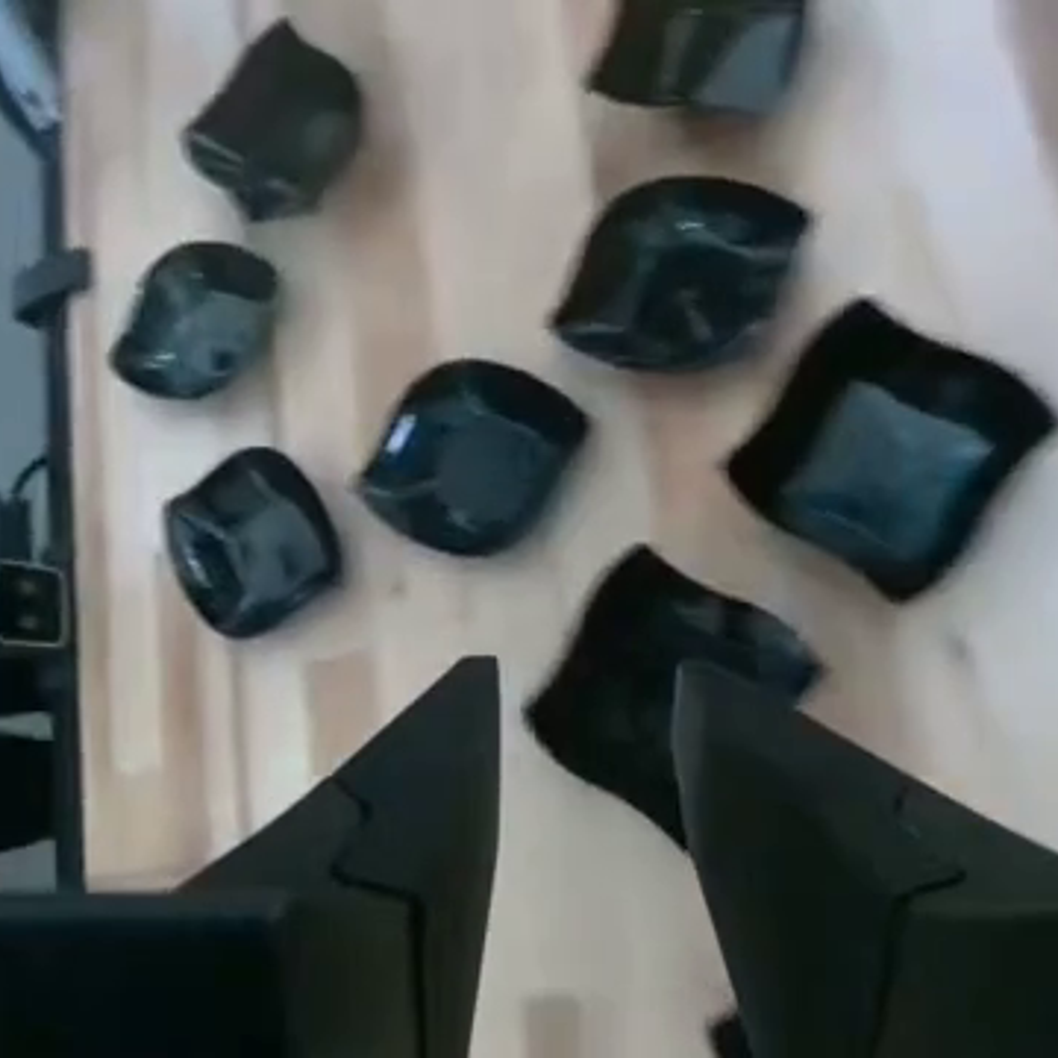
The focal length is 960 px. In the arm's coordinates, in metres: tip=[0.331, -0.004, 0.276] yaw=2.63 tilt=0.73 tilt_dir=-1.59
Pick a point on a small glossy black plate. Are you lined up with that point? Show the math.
Small glossy black plate: at (251, 539)
Where the gripper would land if lowered vertically: (812, 768)
Error right in the image ≈ -0.241 m
Error up in the image ≈ 0.106 m
Image right, in the arm's axes = (cos(yaw), sin(yaw)) = (cos(2.63), sin(2.63)) = (-0.872, 0.490)
Image up, in the arm's axes = (-sin(yaw), cos(yaw)) = (-0.490, -0.872)
Move = error right × image right + error up × image up = -0.241 × (-0.872, 0.490) + 0.106 × (-0.490, -0.872) = (0.158, -0.211) m
Goal = tip + move = (0.331, -0.004) + (0.158, -0.211) = (0.489, -0.215) m
Distance to move = √(0.158² + (-0.211)²) = 0.264 m
Lined up (within 0.02 m)? 0.264 ≥ 0.02, so no
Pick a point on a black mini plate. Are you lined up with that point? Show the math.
Black mini plate: at (903, 427)
Where the gripper would land if lowered vertically: (812, 768)
Error right in the image ≈ 0.044 m
Error up in the image ≈ 0.118 m
Image right, in the arm's axes = (cos(yaw), sin(yaw)) = (cos(2.63), sin(2.63)) = (-0.872, 0.490)
Image up, in the arm's axes = (-sin(yaw), cos(yaw)) = (-0.490, -0.872)
Move = error right × image right + error up × image up = 0.044 × (-0.872, 0.490) + 0.118 × (-0.490, -0.872) = (-0.096, -0.081) m
Goal = tip + move = (0.331, -0.004) + (-0.096, -0.081) = (0.235, -0.085) m
Distance to move = √((-0.096)² + (-0.081)²) = 0.126 m
Lined up (within 0.02 m)? 0.126 ≥ 0.02, so no
